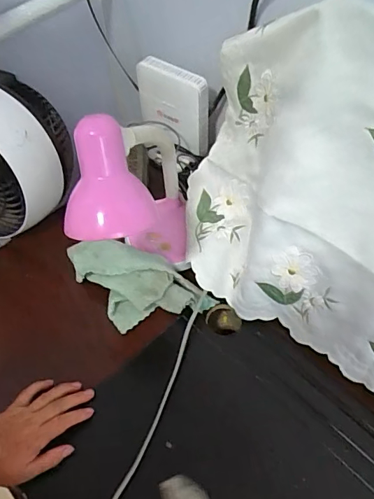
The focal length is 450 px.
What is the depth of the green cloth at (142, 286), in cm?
67.5
